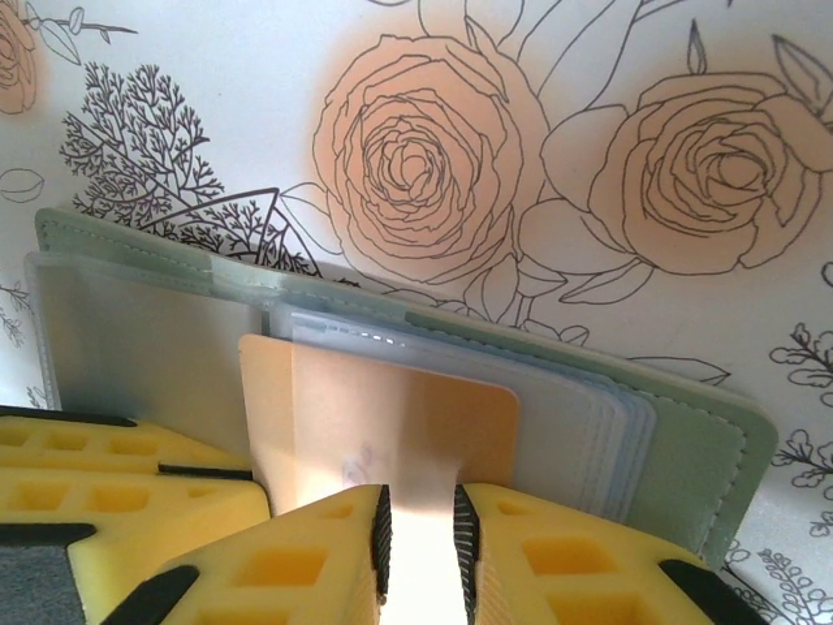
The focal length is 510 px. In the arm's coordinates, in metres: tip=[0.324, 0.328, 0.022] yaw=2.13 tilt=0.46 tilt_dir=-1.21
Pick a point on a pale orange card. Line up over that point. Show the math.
Pale orange card: pixel (392, 405)
Spot straight below the gripper: (430, 500)
Offset right in the picture ≈ -0.007 m
Offset up in the picture ≈ 0.019 m
Picture right, in the arm's axes = (cos(yaw), sin(yaw)) = (cos(2.13), sin(2.13)) = (-0.531, 0.848)
Picture up, in the arm's axes = (-sin(yaw), cos(yaw)) = (-0.848, -0.531)
Move = offset right × picture right + offset up × picture up = -0.007 × (-0.531, 0.848) + 0.019 × (-0.848, -0.531) = (-0.012, -0.016) m
New position = tip + move = (0.324, 0.328) + (-0.012, -0.016) = (0.312, 0.312) m
Distance to move = √((-0.012)² + (-0.016)²) = 0.02000 m
Lined up to begin with (within 0.02 m)? 0.02000 ≥ 0.02, so no
